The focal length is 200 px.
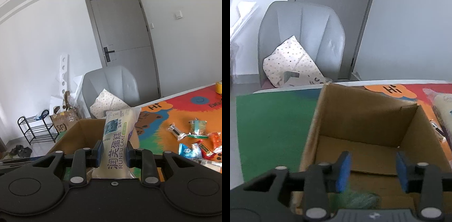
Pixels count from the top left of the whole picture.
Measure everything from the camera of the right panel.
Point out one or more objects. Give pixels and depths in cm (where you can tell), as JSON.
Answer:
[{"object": "green snack bag", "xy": [361, 200]}, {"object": "cushion", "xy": [292, 57], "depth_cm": 98.1}, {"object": "brown cardboard box", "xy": [365, 117], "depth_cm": 32.5}]

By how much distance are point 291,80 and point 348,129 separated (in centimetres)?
65.0

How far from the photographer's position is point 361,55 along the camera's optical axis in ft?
7.246

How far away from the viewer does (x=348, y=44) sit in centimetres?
217.2

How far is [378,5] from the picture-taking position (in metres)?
1.852

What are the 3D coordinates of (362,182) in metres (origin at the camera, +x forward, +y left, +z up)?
(0.279, -0.029, -0.106)

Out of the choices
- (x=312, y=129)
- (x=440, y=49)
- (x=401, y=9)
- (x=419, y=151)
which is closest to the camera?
(x=312, y=129)

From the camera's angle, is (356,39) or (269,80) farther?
(356,39)

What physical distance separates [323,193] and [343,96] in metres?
0.238

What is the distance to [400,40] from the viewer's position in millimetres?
1627

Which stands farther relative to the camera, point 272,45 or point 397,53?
point 397,53

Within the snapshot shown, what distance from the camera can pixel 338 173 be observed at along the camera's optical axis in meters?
0.105

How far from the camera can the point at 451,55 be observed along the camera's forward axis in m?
1.188

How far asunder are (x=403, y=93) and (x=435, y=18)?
105.9cm

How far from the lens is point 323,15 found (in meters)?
1.030

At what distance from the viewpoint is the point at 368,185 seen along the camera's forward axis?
274 millimetres

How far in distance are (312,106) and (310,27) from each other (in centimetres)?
76.3

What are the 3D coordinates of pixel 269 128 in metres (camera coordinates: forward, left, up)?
(0.349, 0.135, -0.032)
